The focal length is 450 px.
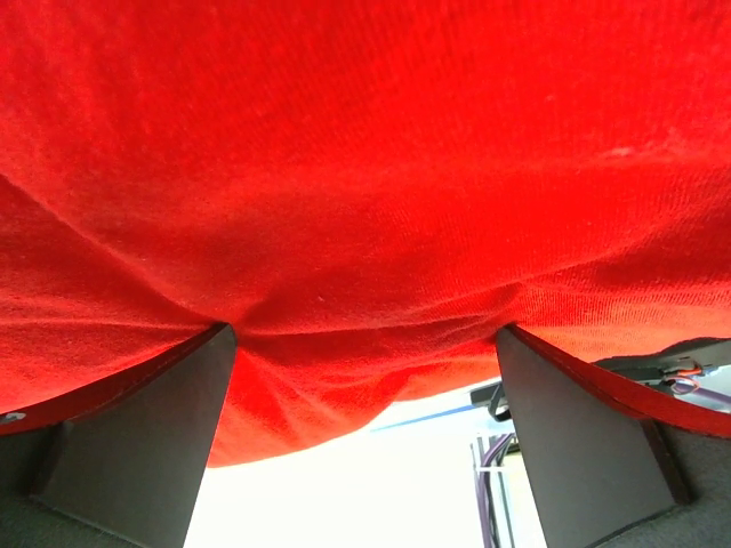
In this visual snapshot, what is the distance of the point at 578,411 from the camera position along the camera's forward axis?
0.295 feet

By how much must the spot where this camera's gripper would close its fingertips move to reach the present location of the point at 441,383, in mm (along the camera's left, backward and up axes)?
(-32, -15, -21)

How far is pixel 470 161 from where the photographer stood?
85 millimetres

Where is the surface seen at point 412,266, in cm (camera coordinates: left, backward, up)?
(-1.3, -11.3, 0.3)

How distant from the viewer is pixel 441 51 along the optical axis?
6.7 centimetres

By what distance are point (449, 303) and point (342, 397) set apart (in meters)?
0.058

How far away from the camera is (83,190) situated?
3.44 inches

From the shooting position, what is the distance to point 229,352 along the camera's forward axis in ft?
0.461

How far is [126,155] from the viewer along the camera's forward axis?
8.3 cm

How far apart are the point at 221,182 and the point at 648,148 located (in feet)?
0.268

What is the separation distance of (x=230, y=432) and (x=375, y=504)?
1.337ft

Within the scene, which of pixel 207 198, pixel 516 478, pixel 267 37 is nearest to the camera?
pixel 267 37

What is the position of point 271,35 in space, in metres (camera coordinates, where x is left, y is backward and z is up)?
(0.013, -0.065, 0.036)

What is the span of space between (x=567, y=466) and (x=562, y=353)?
0.088 ft

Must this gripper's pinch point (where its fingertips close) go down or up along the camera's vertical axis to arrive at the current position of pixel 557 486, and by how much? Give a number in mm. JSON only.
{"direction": "down", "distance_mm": 30}

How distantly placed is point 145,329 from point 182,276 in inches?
1.08

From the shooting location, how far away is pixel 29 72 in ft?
0.235

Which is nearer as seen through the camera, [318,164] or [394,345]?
[318,164]

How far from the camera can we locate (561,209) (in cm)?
9.7

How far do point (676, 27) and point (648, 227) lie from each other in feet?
0.166

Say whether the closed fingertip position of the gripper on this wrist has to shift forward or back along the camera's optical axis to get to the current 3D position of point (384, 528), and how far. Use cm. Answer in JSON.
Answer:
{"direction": "forward", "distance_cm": 36.1}

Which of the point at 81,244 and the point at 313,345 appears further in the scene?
the point at 313,345

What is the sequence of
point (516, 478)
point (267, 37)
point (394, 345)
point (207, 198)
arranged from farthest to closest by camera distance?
point (516, 478)
point (394, 345)
point (207, 198)
point (267, 37)

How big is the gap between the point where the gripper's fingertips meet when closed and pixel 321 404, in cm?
3.2

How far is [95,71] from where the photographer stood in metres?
0.072

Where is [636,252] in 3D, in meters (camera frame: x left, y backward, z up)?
(-0.072, -0.113, 0.007)

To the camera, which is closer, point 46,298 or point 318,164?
point 318,164
